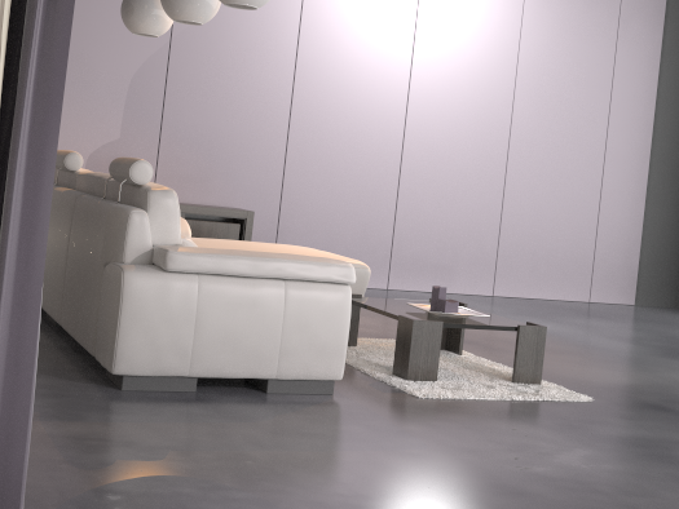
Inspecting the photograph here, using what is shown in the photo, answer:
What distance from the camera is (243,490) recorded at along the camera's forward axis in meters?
3.16

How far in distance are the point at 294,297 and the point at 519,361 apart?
51.6 inches

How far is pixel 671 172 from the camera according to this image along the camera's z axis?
10409mm

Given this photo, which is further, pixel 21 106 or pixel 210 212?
pixel 210 212

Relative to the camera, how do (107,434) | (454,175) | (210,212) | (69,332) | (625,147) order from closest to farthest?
1. (107,434)
2. (69,332)
3. (210,212)
4. (454,175)
5. (625,147)

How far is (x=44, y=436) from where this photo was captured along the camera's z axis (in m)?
3.53

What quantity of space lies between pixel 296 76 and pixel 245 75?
0.42 metres

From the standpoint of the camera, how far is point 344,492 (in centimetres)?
323

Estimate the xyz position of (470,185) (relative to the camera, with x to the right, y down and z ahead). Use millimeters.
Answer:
(1098, -581, 9568)

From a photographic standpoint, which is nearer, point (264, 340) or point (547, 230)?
point (264, 340)

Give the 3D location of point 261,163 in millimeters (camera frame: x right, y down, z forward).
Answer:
(-597, -705, 8835)

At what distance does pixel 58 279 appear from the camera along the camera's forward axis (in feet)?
17.6

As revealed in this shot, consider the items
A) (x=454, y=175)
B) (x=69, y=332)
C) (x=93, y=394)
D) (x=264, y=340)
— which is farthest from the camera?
(x=454, y=175)

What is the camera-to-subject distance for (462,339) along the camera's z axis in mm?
6024

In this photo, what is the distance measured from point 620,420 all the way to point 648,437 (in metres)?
0.29

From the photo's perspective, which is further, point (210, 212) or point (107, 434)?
point (210, 212)

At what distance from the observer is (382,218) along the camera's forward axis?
9286mm

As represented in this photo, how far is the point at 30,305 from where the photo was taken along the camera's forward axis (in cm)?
262

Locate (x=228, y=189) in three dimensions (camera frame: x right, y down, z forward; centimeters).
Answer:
(-85, -50, 876)

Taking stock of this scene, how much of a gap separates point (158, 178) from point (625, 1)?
4.49 metres

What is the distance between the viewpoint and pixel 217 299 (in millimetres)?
4375

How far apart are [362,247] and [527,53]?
2.22 metres

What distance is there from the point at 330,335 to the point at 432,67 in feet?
16.9
